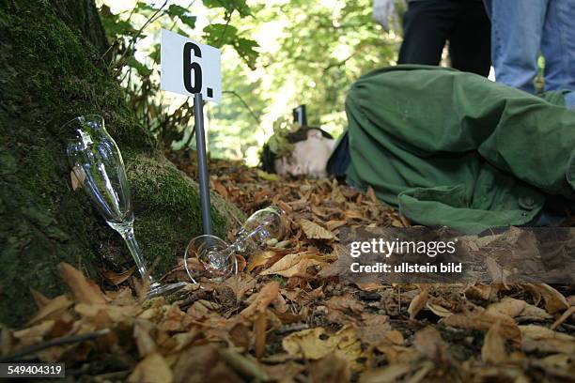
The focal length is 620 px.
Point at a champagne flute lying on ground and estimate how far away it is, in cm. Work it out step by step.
Position in the image: (244, 244)
Opposite edges: (187, 271), (284, 217)
Apparent size = √((284 - 187)² + (271 - 217)²) = 111 px
Actual size ≈ 13.2 cm
Depth = focal length · actual size / apparent size = 620 · 13.2 / 111 = 73.7 cm
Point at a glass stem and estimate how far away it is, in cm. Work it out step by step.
Position in the image: (135, 252)
Opposite edges: (125, 229), (150, 282)
Apparent size = √((150 - 125)² + (282 - 229)²) = 59 px
Actual size ≈ 6.1 cm
Depth = focal length · actual size / apparent size = 620 · 6.1 / 59 = 64.1 cm
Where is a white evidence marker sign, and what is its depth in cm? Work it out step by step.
Position in the image: (190, 67)
Opposite edges: (162, 40), (221, 97)
Apparent size = √((221 - 162)² + (97 - 40)²) = 82 px
Actual size ≈ 10.2 cm
Depth = focal length · actual size / apparent size = 620 · 10.2 / 82 = 77.1 cm
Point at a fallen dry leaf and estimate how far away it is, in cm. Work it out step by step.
Position in the image: (323, 344)
Opposite edges: (282, 343), (360, 344)
Apparent size = √((360 - 282)² + (344 - 343)²) = 78 px
Actual size ≈ 6.6 cm
Depth = focal length · actual size / apparent size = 620 · 6.6 / 78 = 52.5 cm
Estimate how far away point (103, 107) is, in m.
0.73
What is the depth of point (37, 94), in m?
0.63
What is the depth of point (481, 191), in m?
0.97
